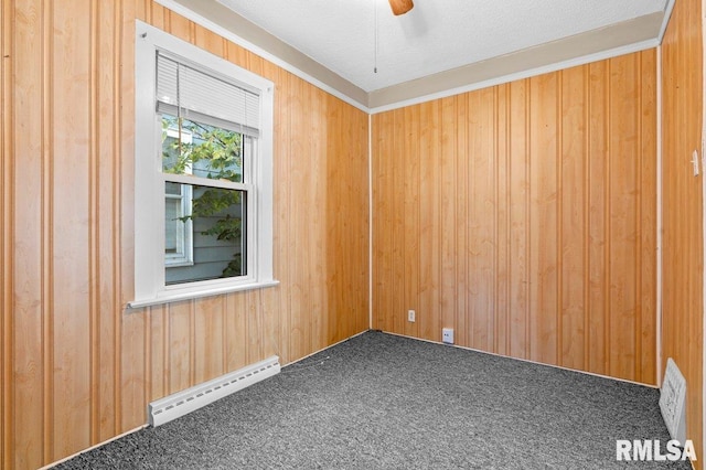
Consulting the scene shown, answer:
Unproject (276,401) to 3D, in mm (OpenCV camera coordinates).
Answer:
(-492, 1066, 2203)

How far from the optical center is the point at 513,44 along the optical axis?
9.03 feet

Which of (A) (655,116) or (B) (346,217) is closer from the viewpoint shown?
(A) (655,116)

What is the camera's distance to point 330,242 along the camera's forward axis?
3.24 metres

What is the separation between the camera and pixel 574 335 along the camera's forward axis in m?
2.65

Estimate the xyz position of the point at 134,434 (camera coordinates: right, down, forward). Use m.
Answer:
(-1.17, 1.07, 1.84)

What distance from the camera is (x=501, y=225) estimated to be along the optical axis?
9.75 ft

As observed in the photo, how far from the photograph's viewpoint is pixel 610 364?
251 centimetres

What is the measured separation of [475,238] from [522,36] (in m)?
1.64

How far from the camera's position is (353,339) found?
343cm

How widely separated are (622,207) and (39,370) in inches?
141

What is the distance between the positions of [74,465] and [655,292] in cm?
354

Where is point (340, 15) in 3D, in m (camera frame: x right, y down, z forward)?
(-0.09, -1.51, 2.37)

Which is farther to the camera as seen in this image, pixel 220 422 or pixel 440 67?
pixel 440 67

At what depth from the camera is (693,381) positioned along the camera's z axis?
5.07 feet

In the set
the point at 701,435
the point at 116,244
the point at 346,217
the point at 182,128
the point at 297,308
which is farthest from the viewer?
the point at 346,217

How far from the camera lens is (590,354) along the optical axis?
102 inches

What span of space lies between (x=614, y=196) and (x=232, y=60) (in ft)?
9.49

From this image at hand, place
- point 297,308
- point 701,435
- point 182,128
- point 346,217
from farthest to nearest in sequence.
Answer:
point 346,217 → point 297,308 → point 182,128 → point 701,435

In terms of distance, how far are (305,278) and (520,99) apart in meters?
2.36

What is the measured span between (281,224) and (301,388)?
123cm

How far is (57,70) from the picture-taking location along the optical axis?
1.62 metres
